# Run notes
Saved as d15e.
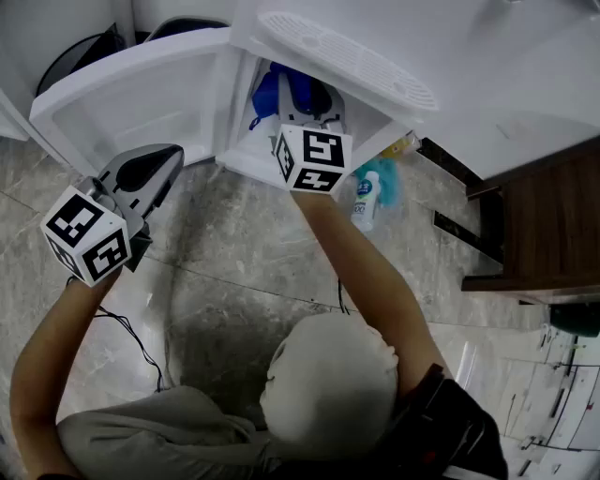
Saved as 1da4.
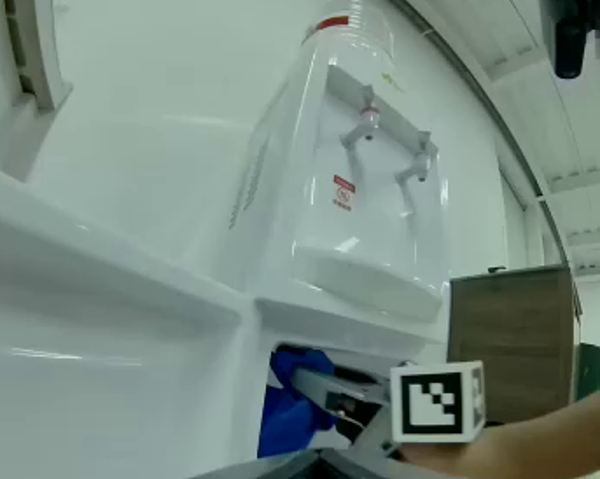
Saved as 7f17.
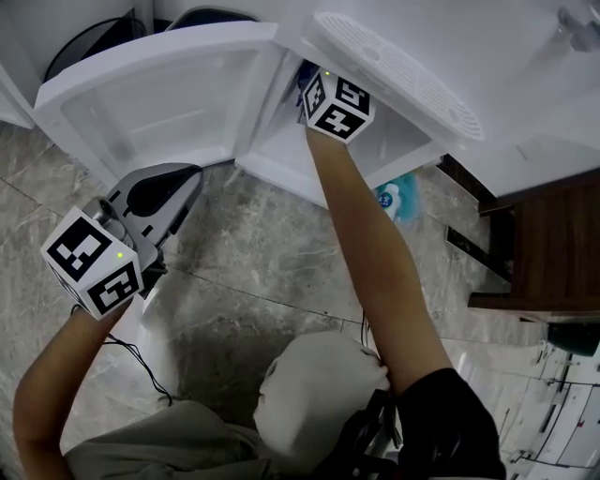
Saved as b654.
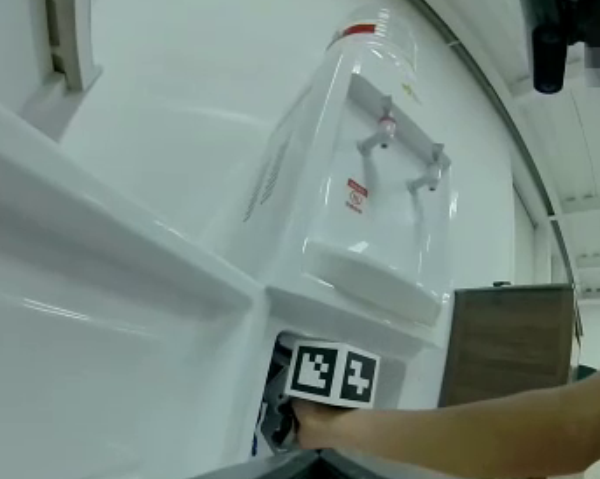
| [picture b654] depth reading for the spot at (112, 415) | 129mm |
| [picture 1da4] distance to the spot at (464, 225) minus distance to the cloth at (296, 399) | 1004mm |
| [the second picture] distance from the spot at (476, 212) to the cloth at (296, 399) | 1575mm |
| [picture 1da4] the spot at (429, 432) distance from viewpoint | 151mm |
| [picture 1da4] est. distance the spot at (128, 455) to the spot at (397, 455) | 215mm |
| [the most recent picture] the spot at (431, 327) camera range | 334mm |
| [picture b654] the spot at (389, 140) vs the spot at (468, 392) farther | the spot at (468, 392) |
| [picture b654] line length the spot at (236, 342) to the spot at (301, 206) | 149mm |
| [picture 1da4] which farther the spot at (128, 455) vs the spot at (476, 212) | the spot at (476, 212) |
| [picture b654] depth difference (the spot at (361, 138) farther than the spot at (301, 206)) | 122mm |
